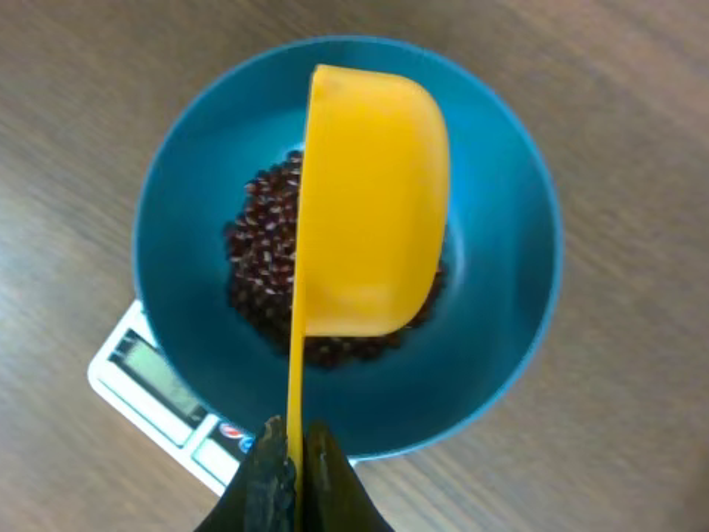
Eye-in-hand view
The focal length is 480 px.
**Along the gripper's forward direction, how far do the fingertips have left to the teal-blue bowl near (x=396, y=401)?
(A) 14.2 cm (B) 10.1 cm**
(B)

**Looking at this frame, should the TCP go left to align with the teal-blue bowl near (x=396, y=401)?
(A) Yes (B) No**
(B)

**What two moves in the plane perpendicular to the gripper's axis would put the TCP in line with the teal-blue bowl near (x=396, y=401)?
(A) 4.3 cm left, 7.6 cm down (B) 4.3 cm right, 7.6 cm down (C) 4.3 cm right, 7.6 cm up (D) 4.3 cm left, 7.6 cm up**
(B)

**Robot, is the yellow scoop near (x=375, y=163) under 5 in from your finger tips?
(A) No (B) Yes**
(B)

